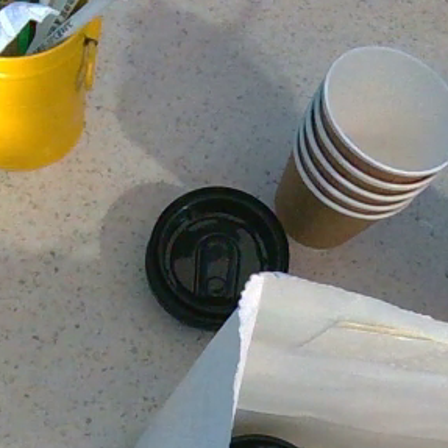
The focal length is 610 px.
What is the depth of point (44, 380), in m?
0.37
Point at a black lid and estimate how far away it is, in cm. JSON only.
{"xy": [217, 236], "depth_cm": 40.9}
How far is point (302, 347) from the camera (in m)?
0.20
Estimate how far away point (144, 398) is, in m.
0.39
